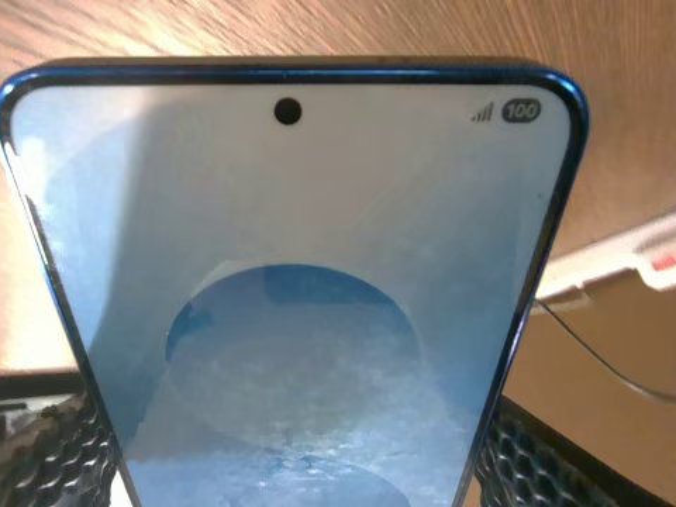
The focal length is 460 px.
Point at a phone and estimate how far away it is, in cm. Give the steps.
Position in the image: (293, 210)
Edge pixels: (49, 283), (537, 283)
Apparent size = 537 - 49 = 488 px
Physical size: about 7.8 cm
Depth = focal length * physical size / apparent size = 460 * 7.8 / 488 = 7.4 cm
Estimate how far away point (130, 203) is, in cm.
6.7
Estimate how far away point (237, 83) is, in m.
0.060
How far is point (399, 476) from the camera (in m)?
0.093
